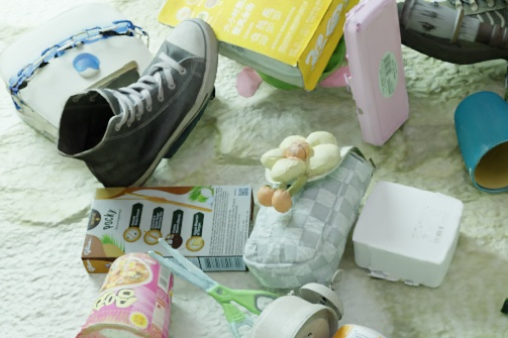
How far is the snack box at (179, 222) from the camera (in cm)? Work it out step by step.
Opposite edges: (86, 229), (252, 227)
Physical size ≈ 19.1 cm
Apparent size = √((252 - 86)² + (229 - 227)²) = 166 px
Focal length ≈ 930 px
Depth = focal length × physical size / apparent size = 930 × 19.1 / 166 = 107.0 cm
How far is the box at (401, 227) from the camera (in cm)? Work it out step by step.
Opposite edges: (354, 225), (455, 248)
Physical size ≈ 11.6 cm
Apparent size = √((455 - 354)² + (248 - 225)²) = 104 px
Depth = focal length × physical size / apparent size = 930 × 11.6 / 104 = 103.7 cm
